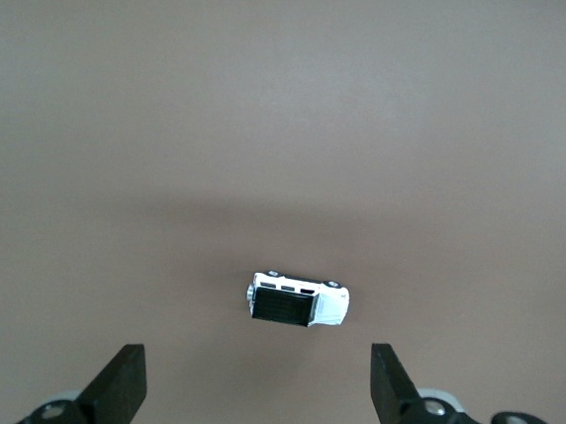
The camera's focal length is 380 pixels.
What's the distance from my viewpoint to point (435,103)? [centimeters] Round it.
=> 47 cm.
need distance the jeep at pixel (297,302) to point (204,327)
[centimeters] Round it.
=> 15 cm.
Compute the depth of point (246,317) in camera coordinates. [centimeters] Round it.
=> 53 cm.
